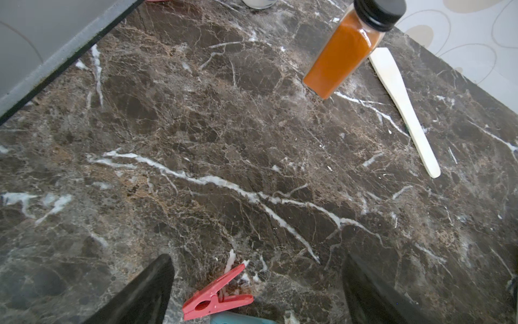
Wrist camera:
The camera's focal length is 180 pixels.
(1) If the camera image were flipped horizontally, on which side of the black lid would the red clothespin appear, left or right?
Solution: right
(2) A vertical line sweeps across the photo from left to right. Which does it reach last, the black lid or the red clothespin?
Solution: the black lid
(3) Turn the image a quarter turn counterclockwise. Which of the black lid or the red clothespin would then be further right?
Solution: the red clothespin
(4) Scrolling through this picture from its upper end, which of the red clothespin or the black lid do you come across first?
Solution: the black lid
